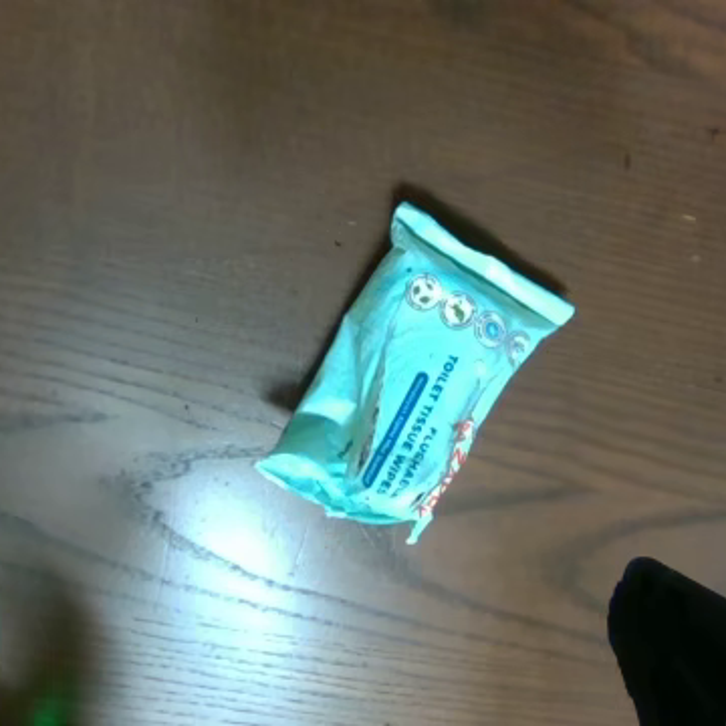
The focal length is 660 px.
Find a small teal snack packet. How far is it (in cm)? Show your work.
Pixel: (446, 323)
Edges: (327, 512), (488, 256)
Size in the image = sqrt((488 - 327)^2 + (512 - 256)^2) = 302 px
Physical size: about 12.0 cm
Distance from the camera = focal length * physical size / size in the image = 660 * 12.0 / 302 = 26.2 cm
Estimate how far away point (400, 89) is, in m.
0.256
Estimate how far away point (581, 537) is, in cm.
31.2
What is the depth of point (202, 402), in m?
0.283
